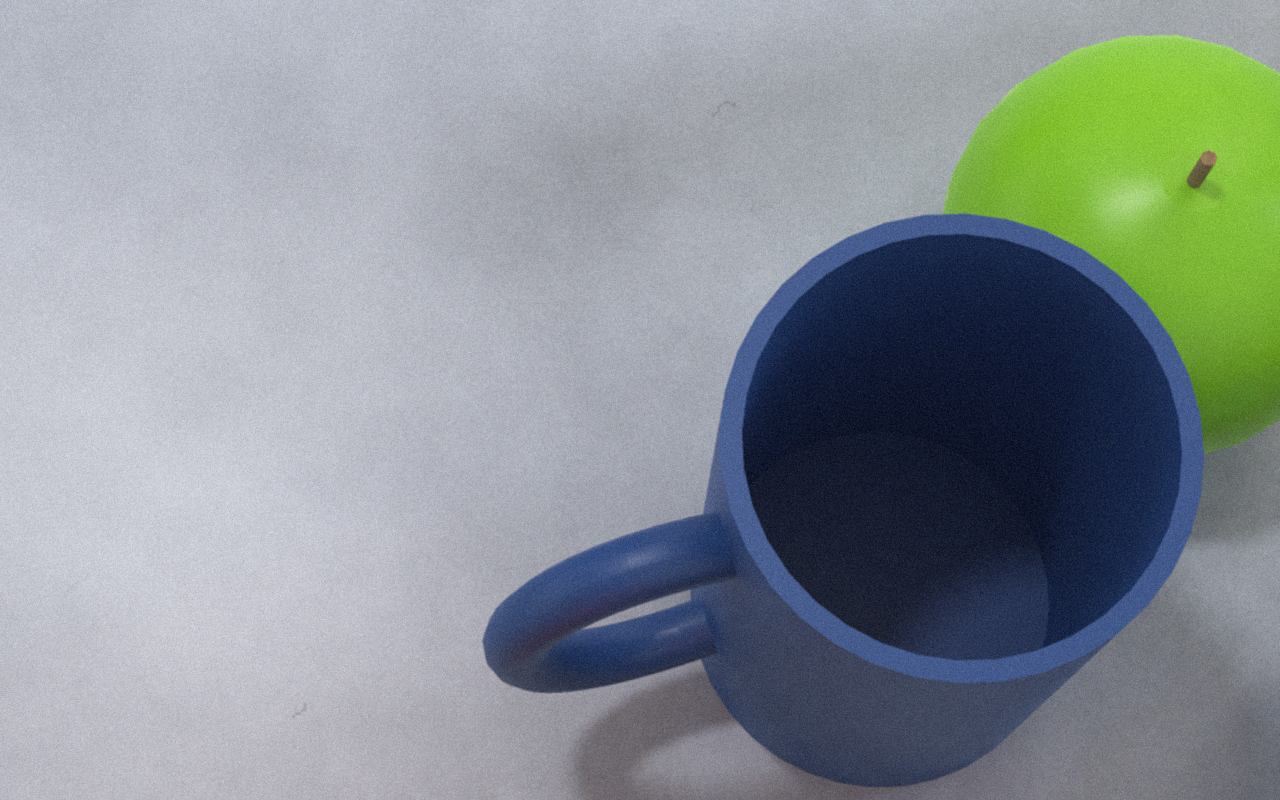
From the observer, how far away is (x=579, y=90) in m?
0.49

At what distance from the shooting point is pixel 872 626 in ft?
1.50

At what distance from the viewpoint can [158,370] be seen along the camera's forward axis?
470mm

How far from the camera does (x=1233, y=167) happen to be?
41.3 centimetres

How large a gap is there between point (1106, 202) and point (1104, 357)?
44mm

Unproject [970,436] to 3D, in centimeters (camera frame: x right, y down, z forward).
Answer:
(5.7, 0.6, 45.2)

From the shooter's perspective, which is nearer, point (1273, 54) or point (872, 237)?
point (872, 237)

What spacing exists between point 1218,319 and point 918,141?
90 millimetres

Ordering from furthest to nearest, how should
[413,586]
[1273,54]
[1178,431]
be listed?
[1273,54]
[413,586]
[1178,431]

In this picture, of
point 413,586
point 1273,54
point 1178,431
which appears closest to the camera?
point 1178,431

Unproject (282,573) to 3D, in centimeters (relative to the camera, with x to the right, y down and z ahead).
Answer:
(-6.3, 3.1, 46.1)

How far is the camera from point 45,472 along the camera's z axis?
0.47m

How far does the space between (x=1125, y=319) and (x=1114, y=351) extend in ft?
0.04

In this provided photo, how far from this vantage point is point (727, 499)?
35.2 centimetres

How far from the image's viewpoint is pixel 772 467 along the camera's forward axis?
0.46m

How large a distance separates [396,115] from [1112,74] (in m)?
0.14

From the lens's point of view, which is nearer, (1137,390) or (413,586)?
(1137,390)

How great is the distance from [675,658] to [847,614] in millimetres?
42

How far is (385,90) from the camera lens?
0.48 metres

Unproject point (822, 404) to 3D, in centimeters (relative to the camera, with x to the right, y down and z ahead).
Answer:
(3.1, 0.1, 43.8)

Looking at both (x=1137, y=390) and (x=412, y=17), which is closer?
(x=1137, y=390)

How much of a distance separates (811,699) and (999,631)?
0.08 meters

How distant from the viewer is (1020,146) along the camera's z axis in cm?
42.4
